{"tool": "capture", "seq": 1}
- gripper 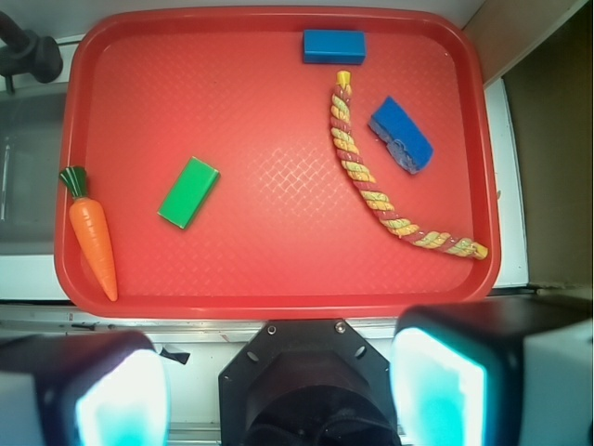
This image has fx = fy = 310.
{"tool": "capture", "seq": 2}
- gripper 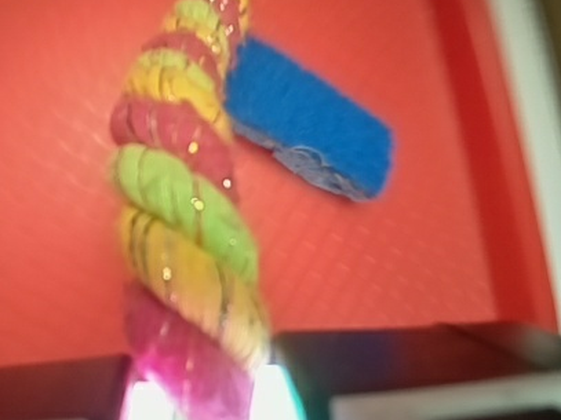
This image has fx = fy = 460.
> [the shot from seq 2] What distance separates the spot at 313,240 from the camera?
17.4 cm
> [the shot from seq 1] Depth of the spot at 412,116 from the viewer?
29.7 cm
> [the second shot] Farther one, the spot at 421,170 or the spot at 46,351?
The spot at 421,170
